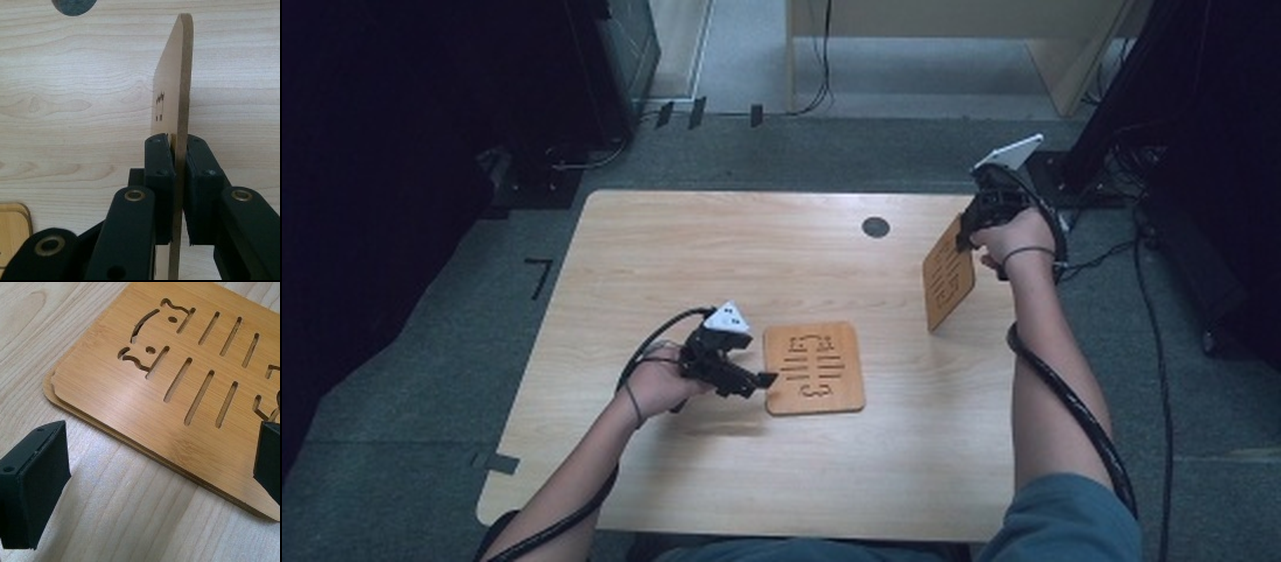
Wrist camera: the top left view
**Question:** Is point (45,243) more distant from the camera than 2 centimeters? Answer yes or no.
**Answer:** yes

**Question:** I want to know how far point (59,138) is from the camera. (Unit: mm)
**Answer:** 246 millimeters

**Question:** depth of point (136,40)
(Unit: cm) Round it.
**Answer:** 22 centimeters

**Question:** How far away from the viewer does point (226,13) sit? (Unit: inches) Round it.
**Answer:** 8 inches

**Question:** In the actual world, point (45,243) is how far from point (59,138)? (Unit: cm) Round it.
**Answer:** 20 centimeters

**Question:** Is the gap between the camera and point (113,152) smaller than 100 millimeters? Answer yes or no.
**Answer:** no

